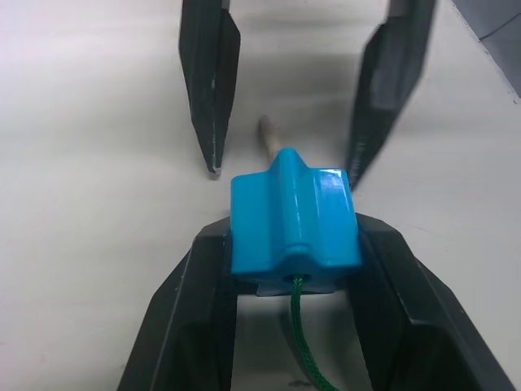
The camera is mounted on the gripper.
[INFO] width across the light blue block at pixel column 293, row 224: 1.2 inches
